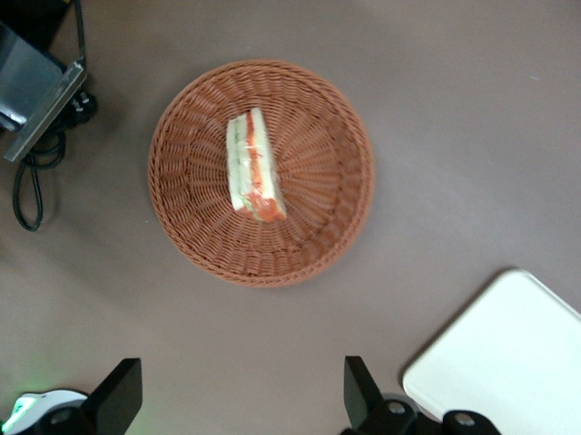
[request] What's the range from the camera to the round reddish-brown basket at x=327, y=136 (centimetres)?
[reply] approx. 48.0 cm
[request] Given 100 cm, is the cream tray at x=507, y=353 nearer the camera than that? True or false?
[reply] true
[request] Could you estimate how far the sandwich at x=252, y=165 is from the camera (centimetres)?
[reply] approx. 40.5 cm
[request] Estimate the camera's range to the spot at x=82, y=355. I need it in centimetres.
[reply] approx. 58.6 cm
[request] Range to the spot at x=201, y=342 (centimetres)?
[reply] approx. 57.0 cm
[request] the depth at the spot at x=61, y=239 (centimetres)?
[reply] approx. 54.5 cm
